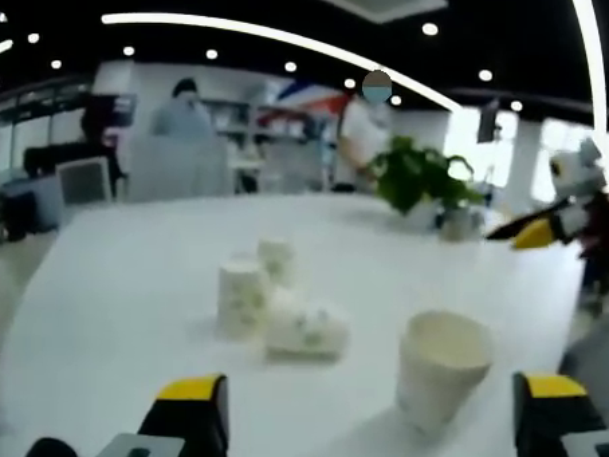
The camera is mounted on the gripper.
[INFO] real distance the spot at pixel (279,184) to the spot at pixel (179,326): 102.8 in
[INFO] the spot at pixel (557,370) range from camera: 9.0 in
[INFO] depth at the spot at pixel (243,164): 121.0 in
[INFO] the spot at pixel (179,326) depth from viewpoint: 12.7 in
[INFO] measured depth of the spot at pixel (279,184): 113.0 in
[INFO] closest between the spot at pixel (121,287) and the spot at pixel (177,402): The spot at pixel (177,402)
